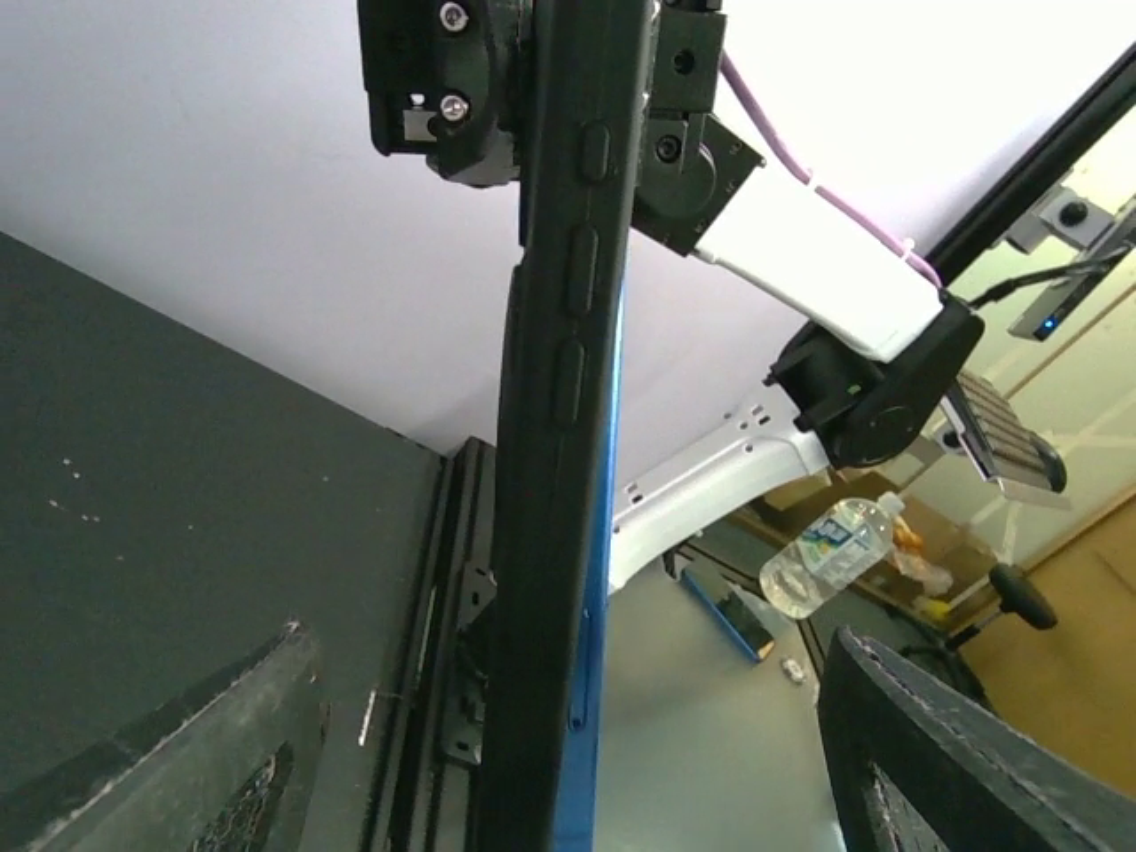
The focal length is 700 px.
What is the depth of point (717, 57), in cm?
21.2
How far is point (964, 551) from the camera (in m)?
3.256
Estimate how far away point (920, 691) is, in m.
0.073
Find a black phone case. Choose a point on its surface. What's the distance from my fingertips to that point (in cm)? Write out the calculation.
Where the fingertips would meet: pixel (575, 671), depth ≈ 9.6 cm
Black phone case: pixel (593, 54), depth ≈ 7.9 cm
Forward = object depth - fingertip depth = 7.9 - 9.6 = -1.7 cm
Right of the fingertips ≈ 0.2 cm
Down from the fingertips ≈ -7.6 cm
Straight-line distance = √(forward² + right² + down²) = √((-1.7)² + 0.2² + (-7.6)²) = 7.8 cm
